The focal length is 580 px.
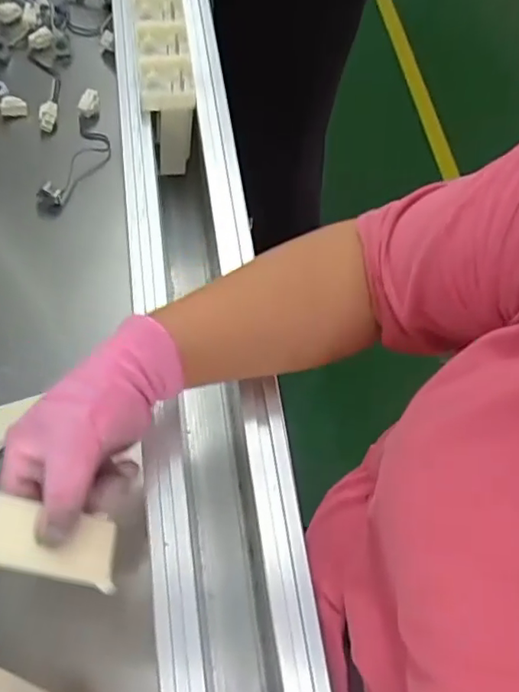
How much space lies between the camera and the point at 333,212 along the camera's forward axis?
67.60 inches

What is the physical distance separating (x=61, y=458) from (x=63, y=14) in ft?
2.45

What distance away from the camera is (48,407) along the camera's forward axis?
30.6 cm

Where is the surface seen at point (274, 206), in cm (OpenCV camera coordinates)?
(3.3, -36.2, 156.6)

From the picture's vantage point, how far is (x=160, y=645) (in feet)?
1.18

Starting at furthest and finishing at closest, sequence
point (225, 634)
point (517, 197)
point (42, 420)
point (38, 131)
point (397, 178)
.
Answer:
1. point (397, 178)
2. point (38, 131)
3. point (225, 634)
4. point (42, 420)
5. point (517, 197)

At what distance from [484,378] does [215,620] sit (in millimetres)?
319

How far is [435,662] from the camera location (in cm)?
23.4

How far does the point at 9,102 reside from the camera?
71.9 centimetres

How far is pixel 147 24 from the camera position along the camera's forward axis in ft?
1.96

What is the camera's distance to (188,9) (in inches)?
24.21

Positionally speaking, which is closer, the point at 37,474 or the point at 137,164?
the point at 37,474

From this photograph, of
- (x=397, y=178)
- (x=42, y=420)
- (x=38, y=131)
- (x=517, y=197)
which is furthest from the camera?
(x=397, y=178)

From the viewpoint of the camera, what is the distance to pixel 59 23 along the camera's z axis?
2.589 feet

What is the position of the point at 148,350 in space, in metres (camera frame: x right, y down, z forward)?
(-0.066, 0.003, 0.335)

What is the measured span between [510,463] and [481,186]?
0.14 m

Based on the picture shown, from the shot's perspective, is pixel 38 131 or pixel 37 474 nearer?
pixel 37 474

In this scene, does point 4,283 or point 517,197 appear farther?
point 4,283

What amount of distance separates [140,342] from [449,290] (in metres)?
0.17

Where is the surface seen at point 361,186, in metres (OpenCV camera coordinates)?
(0.284, -0.450, 1.741)

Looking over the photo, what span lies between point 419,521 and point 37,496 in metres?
0.20

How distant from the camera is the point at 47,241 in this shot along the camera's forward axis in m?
0.66

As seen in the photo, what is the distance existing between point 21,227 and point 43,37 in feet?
0.97
